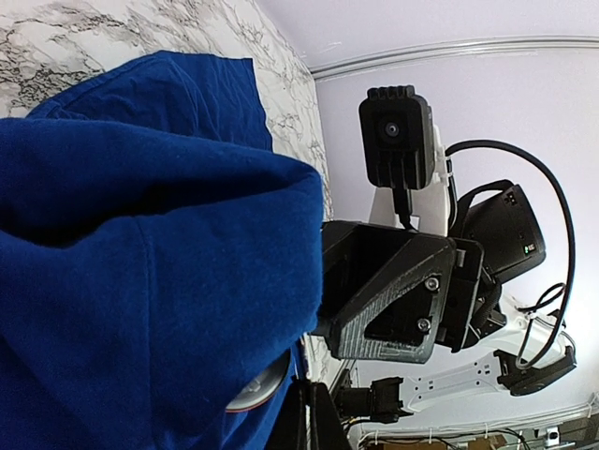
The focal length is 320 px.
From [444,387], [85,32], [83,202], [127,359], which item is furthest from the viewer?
[444,387]

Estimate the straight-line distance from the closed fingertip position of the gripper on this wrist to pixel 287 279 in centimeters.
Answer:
4.0

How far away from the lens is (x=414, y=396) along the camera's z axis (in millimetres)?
491

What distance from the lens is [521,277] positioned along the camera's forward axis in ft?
2.11

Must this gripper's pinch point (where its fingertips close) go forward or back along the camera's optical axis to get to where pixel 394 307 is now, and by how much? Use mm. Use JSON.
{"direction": "forward", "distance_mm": 55}

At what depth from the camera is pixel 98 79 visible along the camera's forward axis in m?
0.16

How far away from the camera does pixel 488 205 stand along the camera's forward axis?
21.2 centimetres

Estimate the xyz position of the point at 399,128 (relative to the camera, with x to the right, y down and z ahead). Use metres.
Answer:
(0.048, -0.052, 0.152)

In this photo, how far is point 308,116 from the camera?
656 mm

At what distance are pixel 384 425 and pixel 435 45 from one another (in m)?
1.03

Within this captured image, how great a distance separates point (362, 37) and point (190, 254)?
0.74m

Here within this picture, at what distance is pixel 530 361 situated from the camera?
0.30 metres

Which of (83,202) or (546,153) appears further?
(546,153)

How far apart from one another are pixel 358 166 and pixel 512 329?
1.876ft

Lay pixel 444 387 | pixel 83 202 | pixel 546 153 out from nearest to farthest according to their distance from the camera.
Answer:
pixel 83 202 < pixel 444 387 < pixel 546 153

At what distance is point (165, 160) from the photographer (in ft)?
0.33

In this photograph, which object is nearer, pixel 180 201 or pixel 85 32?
pixel 180 201

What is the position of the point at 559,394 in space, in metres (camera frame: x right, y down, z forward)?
(0.705, 0.451, 0.602)

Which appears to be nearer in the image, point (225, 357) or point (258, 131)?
point (225, 357)

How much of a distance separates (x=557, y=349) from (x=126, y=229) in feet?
1.50

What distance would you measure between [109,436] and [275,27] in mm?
640

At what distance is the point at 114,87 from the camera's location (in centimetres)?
17.2

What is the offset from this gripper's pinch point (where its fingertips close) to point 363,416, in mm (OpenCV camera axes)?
(114, 313, 454)

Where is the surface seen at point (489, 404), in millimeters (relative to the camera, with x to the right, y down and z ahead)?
(503, 471, 673)

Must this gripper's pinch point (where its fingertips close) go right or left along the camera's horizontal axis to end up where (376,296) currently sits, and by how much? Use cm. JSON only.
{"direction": "right", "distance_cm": 2.6}

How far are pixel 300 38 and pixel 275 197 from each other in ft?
2.19

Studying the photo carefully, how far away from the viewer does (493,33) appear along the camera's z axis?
0.60m
